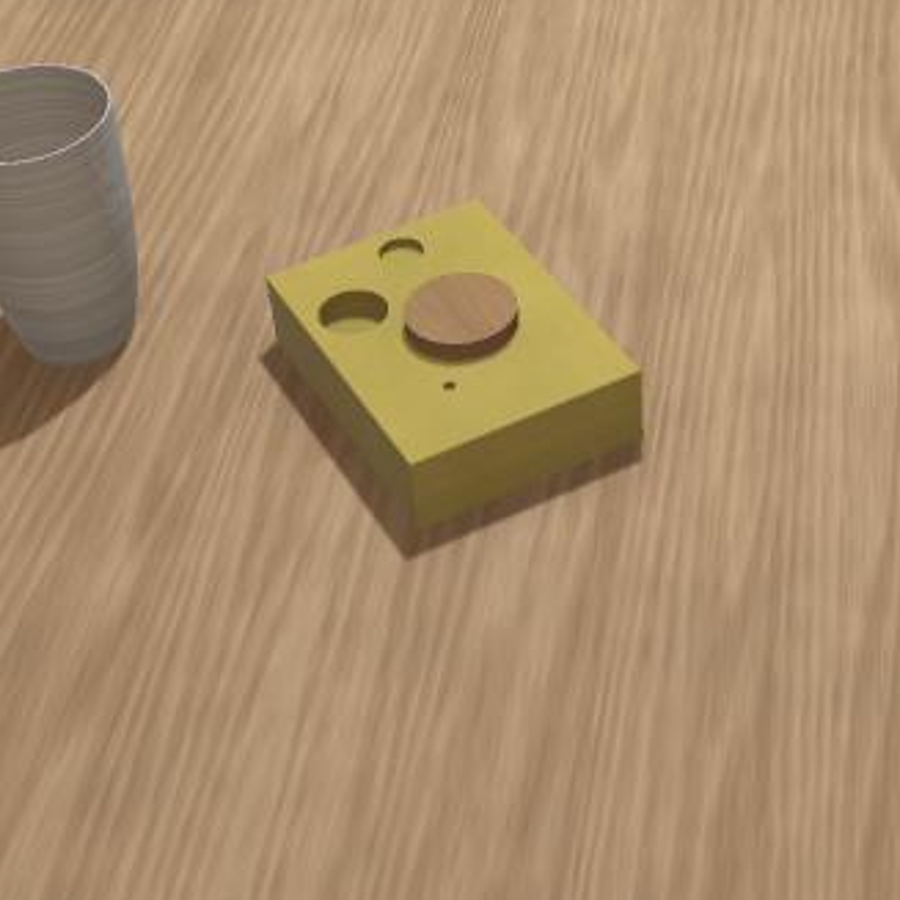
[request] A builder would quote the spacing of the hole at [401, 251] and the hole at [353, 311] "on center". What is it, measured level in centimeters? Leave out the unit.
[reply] 4.5
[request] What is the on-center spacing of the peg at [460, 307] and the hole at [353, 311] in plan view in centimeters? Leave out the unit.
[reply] 4.8
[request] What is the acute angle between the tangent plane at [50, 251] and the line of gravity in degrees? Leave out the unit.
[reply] 3
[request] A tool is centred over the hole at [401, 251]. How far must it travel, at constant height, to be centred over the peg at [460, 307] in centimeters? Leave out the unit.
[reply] 6.0
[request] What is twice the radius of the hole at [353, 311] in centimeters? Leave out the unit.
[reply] 3.0
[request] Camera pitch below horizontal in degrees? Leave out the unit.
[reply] 42
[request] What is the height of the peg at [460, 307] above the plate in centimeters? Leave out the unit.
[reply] 0.9
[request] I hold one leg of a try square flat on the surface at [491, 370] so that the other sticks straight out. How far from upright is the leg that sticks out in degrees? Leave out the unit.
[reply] 1
